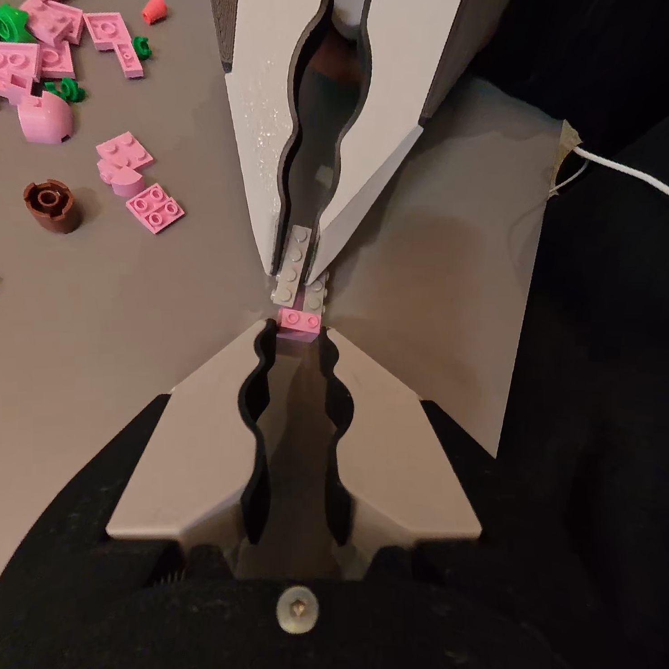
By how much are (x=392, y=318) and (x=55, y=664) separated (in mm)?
157

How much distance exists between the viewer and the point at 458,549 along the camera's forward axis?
2.41 inches

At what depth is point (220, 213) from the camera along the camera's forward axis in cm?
16.2

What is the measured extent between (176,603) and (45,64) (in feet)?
0.688

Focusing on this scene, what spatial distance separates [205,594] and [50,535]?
3.2cm

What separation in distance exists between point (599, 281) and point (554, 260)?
0.029 m

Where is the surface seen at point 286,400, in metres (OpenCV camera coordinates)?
(-0.021, 0.028, 0.145)

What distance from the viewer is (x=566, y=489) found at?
15.8 cm

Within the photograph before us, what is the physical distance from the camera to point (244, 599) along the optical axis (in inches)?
1.85

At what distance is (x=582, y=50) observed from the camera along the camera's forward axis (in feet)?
0.779

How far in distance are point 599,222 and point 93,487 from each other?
0.809 ft

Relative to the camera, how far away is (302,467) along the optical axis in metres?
0.139

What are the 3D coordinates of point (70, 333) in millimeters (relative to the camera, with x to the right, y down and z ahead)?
(-98, 1, 126)

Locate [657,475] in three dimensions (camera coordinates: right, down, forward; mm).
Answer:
(118, 54, 141)

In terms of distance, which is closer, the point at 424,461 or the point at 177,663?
the point at 177,663

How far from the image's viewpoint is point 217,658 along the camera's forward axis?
0.134ft

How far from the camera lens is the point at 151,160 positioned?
15.5 centimetres

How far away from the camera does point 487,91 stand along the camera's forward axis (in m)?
0.253

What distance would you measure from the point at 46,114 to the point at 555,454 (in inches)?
9.95
